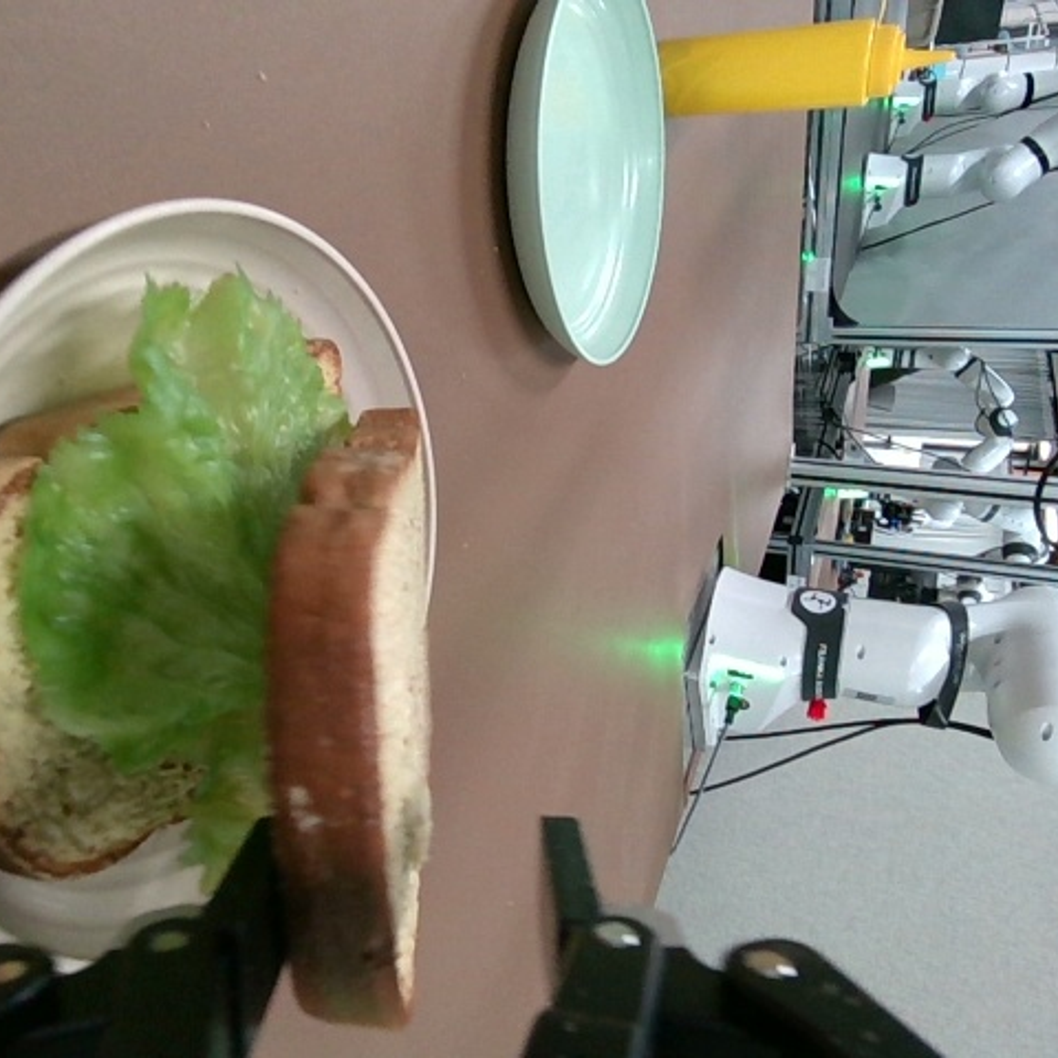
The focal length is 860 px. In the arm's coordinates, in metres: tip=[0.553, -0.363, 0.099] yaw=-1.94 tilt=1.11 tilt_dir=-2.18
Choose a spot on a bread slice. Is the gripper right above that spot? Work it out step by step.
Bread slice: at (31, 794)
Where the gripper would land: (416, 860)
Error right in the image ≈ -0.022 m
Error up in the image ≈ 0.004 m
Image right, in the arm's axes = (cos(yaw), sin(yaw)) = (cos(-1.94), sin(-1.94)) = (-0.361, -0.933)
Image up, in the arm's axes = (-sin(yaw), cos(yaw)) = (0.933, -0.361)
Move = error right · image right + error up · image up = -0.022 · (-0.361, -0.933) + 0.004 · (0.933, -0.361) = (0.012, 0.019) m
Goal = tip + move = (0.553, -0.363) + (0.012, 0.019) = (0.565, -0.344) m
Distance to move = √(0.012² + 0.019²) = 0.022 m
Lined up (within 0.02 m)? 0.022 ≥ 0.02, so no
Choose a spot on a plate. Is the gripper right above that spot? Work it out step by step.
Plate: at (51, 340)
Where the gripper would land: (416, 860)
Error right in the image ≈ 0.014 m, after correcting for the viewing angle (in raw pixels, the point is left of the landing spot)
Error up in the image ≈ 0.097 m
Image right, in the arm's axes = (cos(yaw), sin(yaw)) = (cos(-1.94), sin(-1.94)) = (-0.361, -0.933)
Image up, in the arm's axes = (-sin(yaw), cos(yaw)) = (0.933, -0.361)
Move = error right · image right + error up · image up = 0.014 · (-0.361, -0.933) + 0.097 · (0.933, -0.361) = (0.085, -0.048) m
Goal = tip + move = (0.553, -0.363) + (0.085, -0.048) = (0.638, -0.411) m
Distance to move = √(0.085² + (-0.048)²) = 0.098 m
Lined up (within 0.02 m)? 0.098 ≥ 0.02, so no
